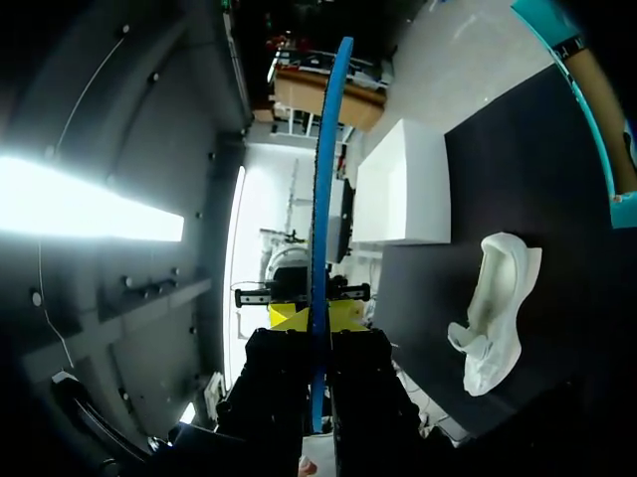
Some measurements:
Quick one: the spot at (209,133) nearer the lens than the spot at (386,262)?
Nope
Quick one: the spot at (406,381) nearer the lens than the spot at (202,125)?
Yep
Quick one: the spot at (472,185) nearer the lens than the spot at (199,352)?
Yep
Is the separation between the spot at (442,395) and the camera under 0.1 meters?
Nope
